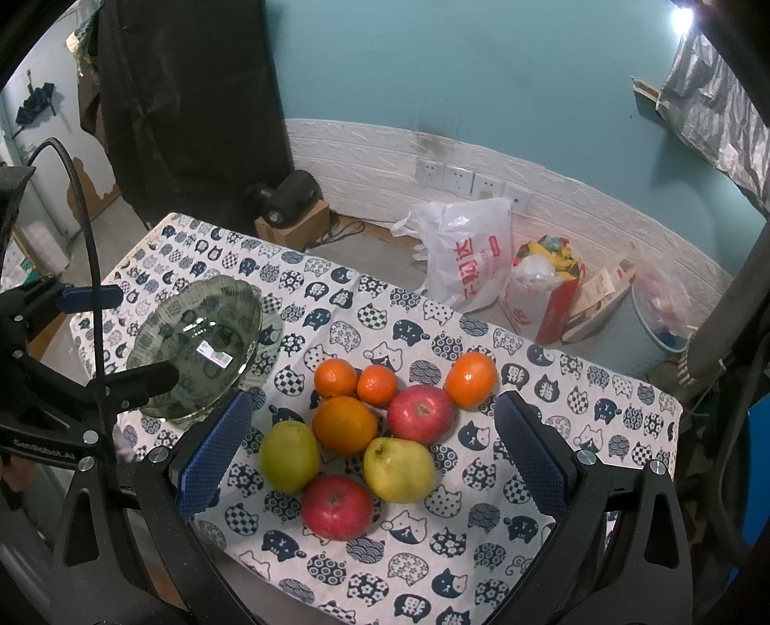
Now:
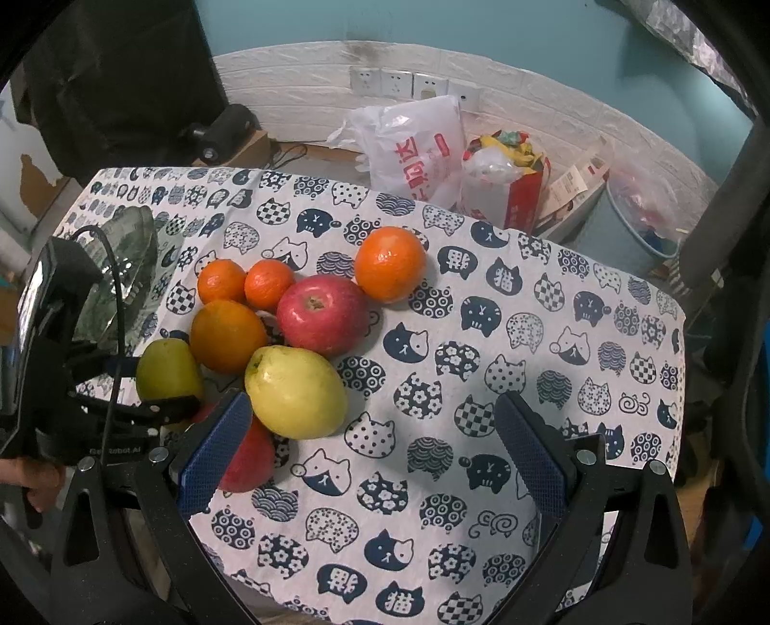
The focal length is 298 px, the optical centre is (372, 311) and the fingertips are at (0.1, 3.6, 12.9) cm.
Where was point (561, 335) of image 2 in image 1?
[582, 432]
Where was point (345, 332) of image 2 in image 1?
[440, 431]
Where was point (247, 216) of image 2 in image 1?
[350, 316]
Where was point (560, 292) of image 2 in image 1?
[586, 399]
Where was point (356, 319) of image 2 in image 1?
[448, 422]
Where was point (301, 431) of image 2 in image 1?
[406, 499]
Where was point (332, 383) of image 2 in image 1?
[432, 466]
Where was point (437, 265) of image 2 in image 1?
[500, 377]
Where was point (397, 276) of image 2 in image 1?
[479, 393]
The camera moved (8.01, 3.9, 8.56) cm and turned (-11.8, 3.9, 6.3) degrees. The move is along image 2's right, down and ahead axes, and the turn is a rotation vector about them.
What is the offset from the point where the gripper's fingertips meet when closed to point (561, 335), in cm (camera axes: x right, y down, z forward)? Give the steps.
Same point in image 1: (582, 432)
Lens distortion: too large to triangulate
Estimated depth: about 24.8 cm
Right of the camera: about 18.5 cm
Down from the camera: about 2.4 cm
Offset = (right, down, depth) - fingertips = (18.5, 2.4, 24.8) - (0.1, 3.6, 12.9) = (18.4, -1.2, 11.9) cm
If I closed now, would that point be between the fingertips? no
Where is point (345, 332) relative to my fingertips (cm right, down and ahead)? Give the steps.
Same point in image 1: (440, 431)
Lens distortion: too large to triangulate
Estimated depth: about 21.9 cm
Right of the camera = (x - centre x) * depth / focal length = (345 - 372) * 21.9 / 298 = -2.0 cm
Down from the camera = (y - centre y) * depth / focal length = (332 - 311) * 21.9 / 298 = 1.5 cm
Offset = (right, down, depth) - fingertips = (-2.0, 1.5, 21.9) - (0.1, 3.6, 12.9) = (-2.1, -2.1, 9.0) cm
If I closed now, would that point be between the fingertips? no
